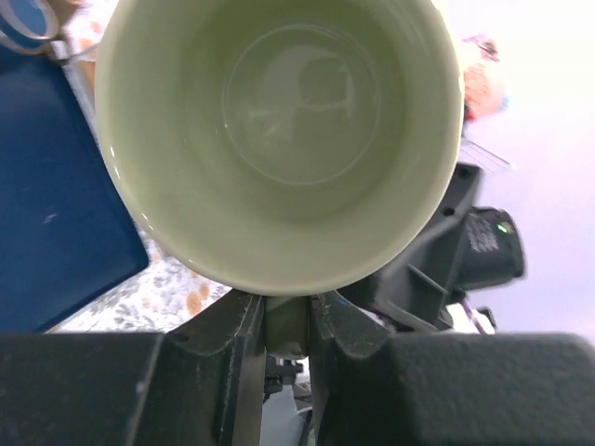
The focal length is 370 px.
Input: Of the two, pixel (593, 304) and pixel (182, 270), which is closest to the camera?
Output: The closer one is pixel (182, 270).
Input: How far into the scene is pixel (208, 250), counting from the camera (inches)?
Output: 4.2 inches.
Input: Let me know the depth of pixel (212, 153). I need it in inches.
Output: That's 5.9 inches.
Input: Which one is more distant from the lens: pixel (270, 334) or pixel (84, 163)?
Output: Farther: pixel (84, 163)
Input: Say whether pixel (235, 20) is located less than 3 inches from the camera that shot this. Reply YES or NO.
Output: NO
Input: How far is pixel (593, 304) located from pixel (235, 20) (inches)?
Output: Roughly 33.7 inches.
